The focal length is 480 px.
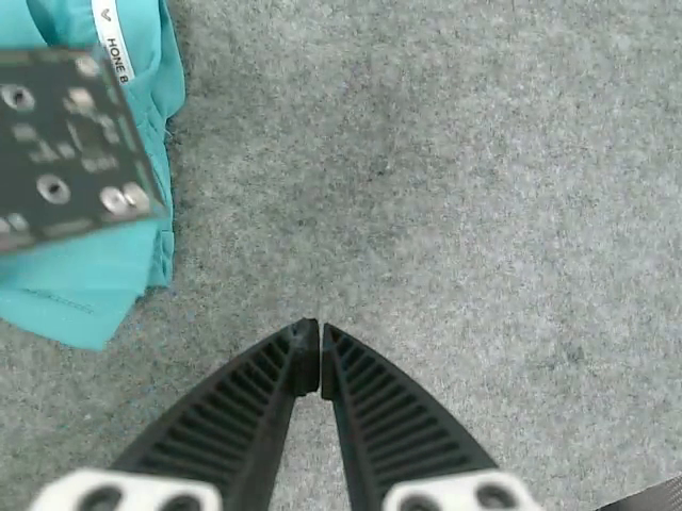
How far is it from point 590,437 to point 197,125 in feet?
1.009

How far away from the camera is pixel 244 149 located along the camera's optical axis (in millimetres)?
255

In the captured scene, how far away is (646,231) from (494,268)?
4.89 inches

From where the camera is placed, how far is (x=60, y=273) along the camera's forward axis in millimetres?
182

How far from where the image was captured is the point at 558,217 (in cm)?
31.3

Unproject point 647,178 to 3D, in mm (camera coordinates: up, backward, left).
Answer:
(55, -336, -207)

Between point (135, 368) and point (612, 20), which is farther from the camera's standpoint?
point (612, 20)

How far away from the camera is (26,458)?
22.0 cm

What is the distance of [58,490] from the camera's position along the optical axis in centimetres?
6.8

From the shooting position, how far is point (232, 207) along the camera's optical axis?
0.252m

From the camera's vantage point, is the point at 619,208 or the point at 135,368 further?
the point at 619,208

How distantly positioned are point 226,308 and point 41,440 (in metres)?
0.102

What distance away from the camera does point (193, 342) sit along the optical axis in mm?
244

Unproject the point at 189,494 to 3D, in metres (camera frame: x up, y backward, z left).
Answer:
(-0.035, -0.070, 0.024)

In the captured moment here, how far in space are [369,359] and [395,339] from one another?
16.4 centimetres

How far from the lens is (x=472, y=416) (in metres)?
0.290

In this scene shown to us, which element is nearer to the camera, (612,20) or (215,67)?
(215,67)

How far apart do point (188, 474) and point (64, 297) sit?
0.457 feet

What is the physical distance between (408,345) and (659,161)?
0.747 ft

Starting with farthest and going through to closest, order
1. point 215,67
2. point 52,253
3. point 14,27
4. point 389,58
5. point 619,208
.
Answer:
point 619,208, point 389,58, point 215,67, point 14,27, point 52,253

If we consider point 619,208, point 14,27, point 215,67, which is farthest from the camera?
point 619,208

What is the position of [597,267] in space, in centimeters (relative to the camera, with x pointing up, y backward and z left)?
(-0.8, -32.1, -16.4)

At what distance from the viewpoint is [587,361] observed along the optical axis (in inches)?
12.46
